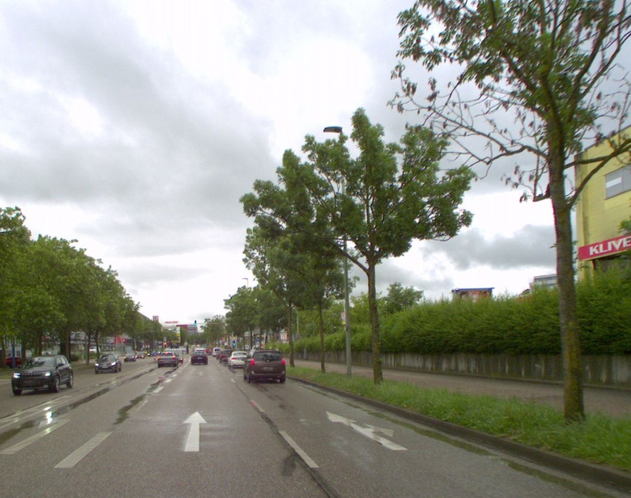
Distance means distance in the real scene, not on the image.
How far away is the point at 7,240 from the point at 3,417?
13.3 meters

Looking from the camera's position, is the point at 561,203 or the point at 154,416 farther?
the point at 154,416

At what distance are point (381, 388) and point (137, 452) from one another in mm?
9466

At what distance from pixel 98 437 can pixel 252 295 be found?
137 ft

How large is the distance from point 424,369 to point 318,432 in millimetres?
18393

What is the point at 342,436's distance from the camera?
8.55 meters

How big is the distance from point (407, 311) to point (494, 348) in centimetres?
810

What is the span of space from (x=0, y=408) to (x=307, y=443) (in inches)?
393

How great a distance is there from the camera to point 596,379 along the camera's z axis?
16.2m

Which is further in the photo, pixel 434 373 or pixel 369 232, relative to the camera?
pixel 434 373

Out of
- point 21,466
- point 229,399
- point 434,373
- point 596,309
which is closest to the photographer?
point 21,466

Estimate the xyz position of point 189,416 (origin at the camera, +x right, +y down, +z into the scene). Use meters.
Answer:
(-2.88, 3.76, 10.73)

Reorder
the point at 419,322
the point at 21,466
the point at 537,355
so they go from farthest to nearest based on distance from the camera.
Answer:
the point at 419,322 → the point at 537,355 → the point at 21,466

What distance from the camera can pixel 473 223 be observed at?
17.7m

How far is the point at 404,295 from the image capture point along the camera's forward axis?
1326 inches

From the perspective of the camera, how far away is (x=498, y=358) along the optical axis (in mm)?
20925

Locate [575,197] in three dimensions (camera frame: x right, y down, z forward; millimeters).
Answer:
(3727, -653, 8849)

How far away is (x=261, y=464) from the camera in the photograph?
6.30 meters

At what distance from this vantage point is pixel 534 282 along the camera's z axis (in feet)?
65.9

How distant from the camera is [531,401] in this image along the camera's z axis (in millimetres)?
8852

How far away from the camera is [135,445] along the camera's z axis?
729 cm

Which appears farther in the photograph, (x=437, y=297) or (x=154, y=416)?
(x=437, y=297)

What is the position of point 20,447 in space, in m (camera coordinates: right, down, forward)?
(-4.76, 3.08, 6.86)
